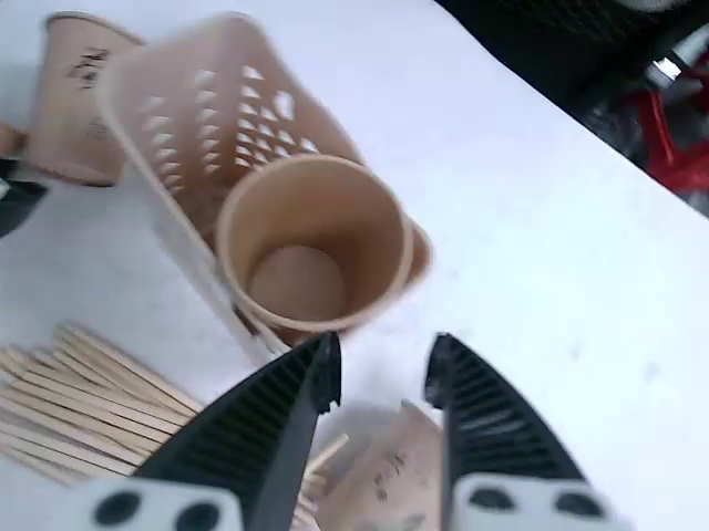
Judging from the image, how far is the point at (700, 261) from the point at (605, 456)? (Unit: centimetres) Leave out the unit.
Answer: 19.8
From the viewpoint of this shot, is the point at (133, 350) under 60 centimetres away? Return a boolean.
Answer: true
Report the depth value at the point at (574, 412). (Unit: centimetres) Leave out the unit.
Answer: 38.7
